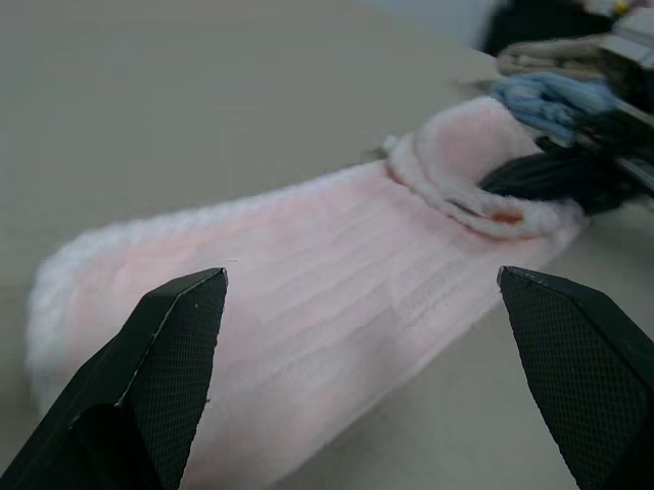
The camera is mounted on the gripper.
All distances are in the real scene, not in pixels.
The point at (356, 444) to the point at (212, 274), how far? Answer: The vector from the point at (356, 444) to the point at (212, 274) has a length of 79 mm.
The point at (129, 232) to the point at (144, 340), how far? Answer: The vector from the point at (129, 232) to the point at (144, 340) has a length of 121 mm.
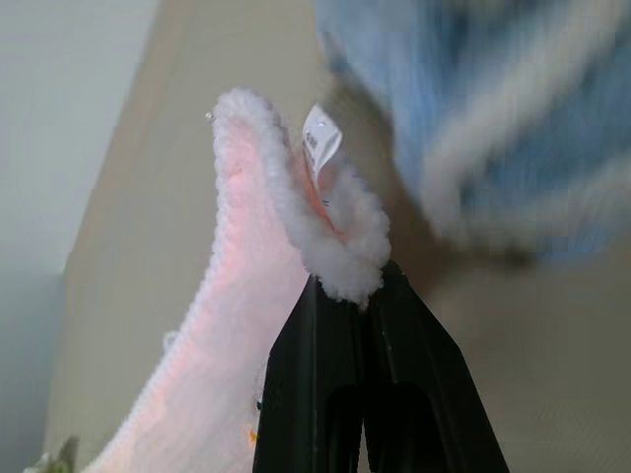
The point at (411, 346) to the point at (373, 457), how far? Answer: The vector from the point at (411, 346) to the point at (373, 457) has a length of 21 mm.
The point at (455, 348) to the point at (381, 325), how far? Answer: The vector from the point at (455, 348) to the point at (381, 325) has a length of 13 mm.
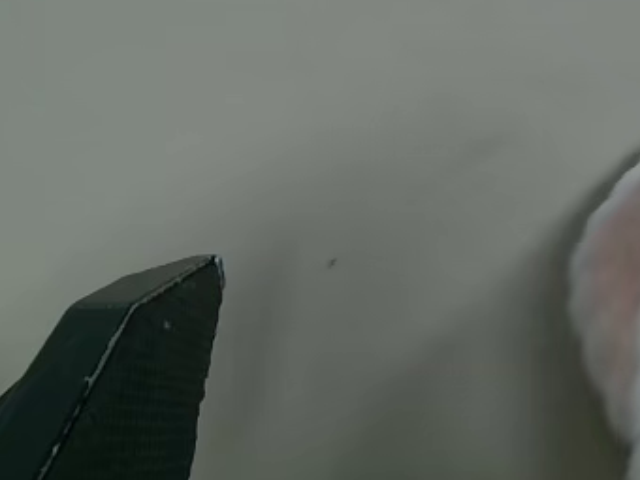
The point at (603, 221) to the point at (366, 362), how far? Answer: The vector from the point at (603, 221) to the point at (366, 362) has a length of 51 mm.
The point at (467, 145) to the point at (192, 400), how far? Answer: The vector from the point at (467, 145) to the point at (192, 400) has a length of 86 mm.
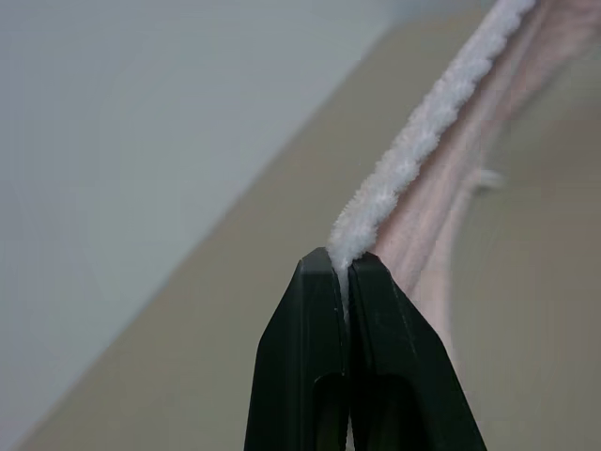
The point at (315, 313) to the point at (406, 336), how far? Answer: The vector from the point at (315, 313) to the point at (406, 336) has a length of 16 mm.
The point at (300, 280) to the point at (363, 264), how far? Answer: The vector from the point at (300, 280) to the point at (363, 264) has a length of 15 mm.
